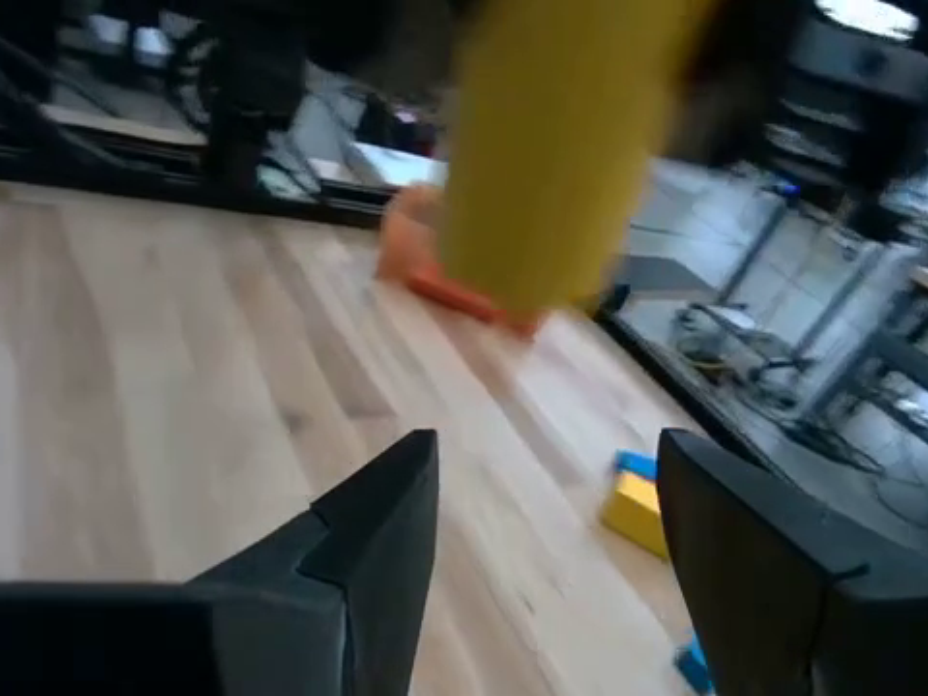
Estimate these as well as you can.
(1) Facing the same way as the lens, would the yellow block at (633, 509) be off to your right or left?
Solution: Right.
(2) With col = int(2 * x / width), which index would the blue block at (633, 463) get, column 1 or column 0?
Solution: Column 1.
